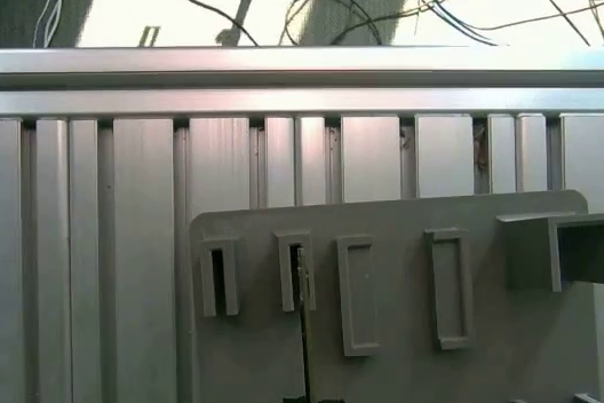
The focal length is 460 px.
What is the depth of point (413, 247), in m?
0.230
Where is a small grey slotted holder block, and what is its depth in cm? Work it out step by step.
Location: (452, 316)
Edge pixels: (189, 367), (596, 344)
Size in pixels = √((596 − 189)² + (367 − 344)²) = 408 px
Actual size ≈ 21.1 cm
Distance = focal length × actual size ÷ size in pixels = 460 × 21.1 ÷ 408 = 23.8 cm
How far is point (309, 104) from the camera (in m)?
0.238
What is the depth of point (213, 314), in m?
0.208
